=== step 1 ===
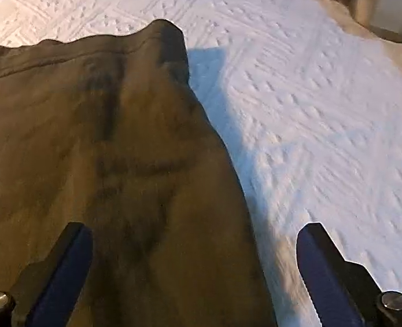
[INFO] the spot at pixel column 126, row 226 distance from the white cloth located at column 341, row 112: 141 mm
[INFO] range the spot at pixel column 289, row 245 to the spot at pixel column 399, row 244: 57 mm
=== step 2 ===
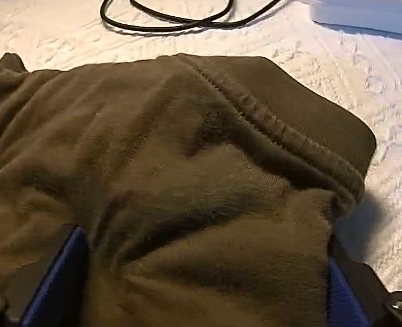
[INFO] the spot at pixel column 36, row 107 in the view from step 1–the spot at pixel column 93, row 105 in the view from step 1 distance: 38 mm
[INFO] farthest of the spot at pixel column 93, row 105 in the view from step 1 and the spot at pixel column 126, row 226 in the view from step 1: The spot at pixel column 93, row 105 in the view from step 1
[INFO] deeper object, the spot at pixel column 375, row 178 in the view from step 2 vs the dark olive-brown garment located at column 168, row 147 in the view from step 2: The spot at pixel column 375, row 178 in the view from step 2
